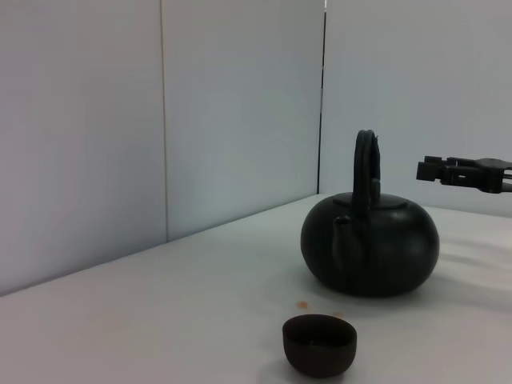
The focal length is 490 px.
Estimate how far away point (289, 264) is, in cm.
56.8
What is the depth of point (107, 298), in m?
0.470
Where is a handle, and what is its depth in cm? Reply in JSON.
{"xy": [365, 195], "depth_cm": 44.9}
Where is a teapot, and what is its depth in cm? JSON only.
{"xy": [370, 243], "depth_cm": 44.1}
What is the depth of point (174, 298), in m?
0.470
